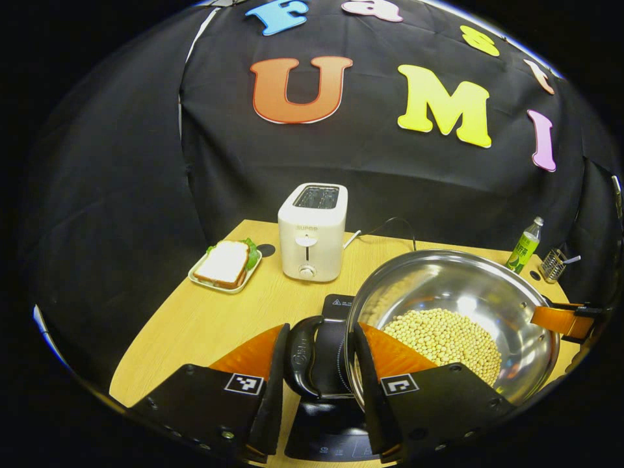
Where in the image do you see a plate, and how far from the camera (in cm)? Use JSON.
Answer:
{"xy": [234, 290], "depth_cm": 35.6}

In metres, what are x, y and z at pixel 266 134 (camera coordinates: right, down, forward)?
(-0.139, -0.331, 0.536)

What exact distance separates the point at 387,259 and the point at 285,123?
1.651 ft

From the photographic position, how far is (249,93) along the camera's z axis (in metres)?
0.462

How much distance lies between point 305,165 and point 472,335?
597 mm

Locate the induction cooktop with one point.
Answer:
(330, 325)

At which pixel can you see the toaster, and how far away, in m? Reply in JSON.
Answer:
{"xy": [312, 230], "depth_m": 0.336}

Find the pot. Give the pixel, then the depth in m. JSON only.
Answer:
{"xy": [453, 312], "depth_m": 0.203}

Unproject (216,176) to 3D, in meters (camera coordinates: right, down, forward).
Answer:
(-0.314, -0.213, 0.608)

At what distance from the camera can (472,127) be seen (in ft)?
1.394

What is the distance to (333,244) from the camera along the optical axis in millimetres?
353

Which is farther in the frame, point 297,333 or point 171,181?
point 171,181

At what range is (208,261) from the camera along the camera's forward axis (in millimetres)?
389

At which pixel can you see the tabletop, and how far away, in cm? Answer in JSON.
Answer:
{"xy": [199, 318], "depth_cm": 30.5}

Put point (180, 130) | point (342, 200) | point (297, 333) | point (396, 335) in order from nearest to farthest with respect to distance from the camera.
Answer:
1. point (297, 333)
2. point (396, 335)
3. point (342, 200)
4. point (180, 130)

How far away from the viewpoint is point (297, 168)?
23.19 inches

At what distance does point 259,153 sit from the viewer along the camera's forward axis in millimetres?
568

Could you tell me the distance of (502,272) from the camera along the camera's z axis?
0.602ft

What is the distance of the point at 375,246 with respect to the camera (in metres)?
0.526

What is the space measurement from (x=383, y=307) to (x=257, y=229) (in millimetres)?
479

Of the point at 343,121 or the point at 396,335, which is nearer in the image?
the point at 396,335

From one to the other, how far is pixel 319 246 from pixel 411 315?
7.78 inches
